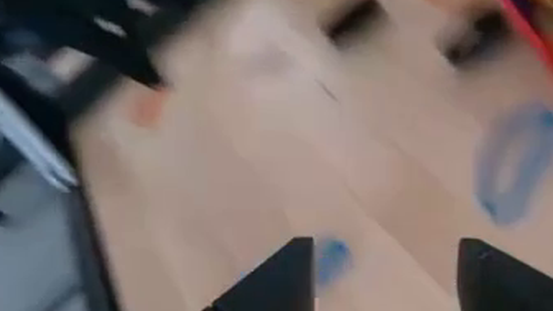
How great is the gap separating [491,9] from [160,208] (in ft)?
1.02

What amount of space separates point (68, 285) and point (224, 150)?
18.2 cm

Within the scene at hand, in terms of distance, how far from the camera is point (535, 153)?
0.977ft

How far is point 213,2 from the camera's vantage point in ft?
2.15

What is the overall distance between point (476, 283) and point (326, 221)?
0.878 ft

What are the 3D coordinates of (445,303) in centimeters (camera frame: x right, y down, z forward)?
(9.1, 8.0, 27.7)

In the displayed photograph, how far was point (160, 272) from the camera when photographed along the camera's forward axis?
424 millimetres

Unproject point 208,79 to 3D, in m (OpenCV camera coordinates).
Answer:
(-0.067, -0.076, 0.557)

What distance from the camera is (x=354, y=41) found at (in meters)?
0.46

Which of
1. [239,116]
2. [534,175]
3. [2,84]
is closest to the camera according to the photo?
[534,175]

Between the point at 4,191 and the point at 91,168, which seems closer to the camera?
the point at 91,168

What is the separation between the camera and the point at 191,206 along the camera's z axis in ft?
1.48

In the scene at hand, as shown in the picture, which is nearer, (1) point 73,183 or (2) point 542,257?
(2) point 542,257

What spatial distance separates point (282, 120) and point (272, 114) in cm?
1.7

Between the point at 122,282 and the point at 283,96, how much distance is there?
0.664 ft

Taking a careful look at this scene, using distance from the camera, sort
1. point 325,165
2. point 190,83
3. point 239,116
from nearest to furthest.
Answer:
1. point 325,165
2. point 239,116
3. point 190,83

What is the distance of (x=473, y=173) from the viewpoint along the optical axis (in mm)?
314

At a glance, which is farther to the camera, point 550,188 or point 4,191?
point 4,191

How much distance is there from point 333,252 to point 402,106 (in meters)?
0.12

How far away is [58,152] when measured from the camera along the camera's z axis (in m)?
0.62

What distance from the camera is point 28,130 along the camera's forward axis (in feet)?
1.96

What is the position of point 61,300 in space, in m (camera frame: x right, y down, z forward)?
(-0.180, 0.123, 0.474)

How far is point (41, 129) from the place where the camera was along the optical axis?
0.63 meters
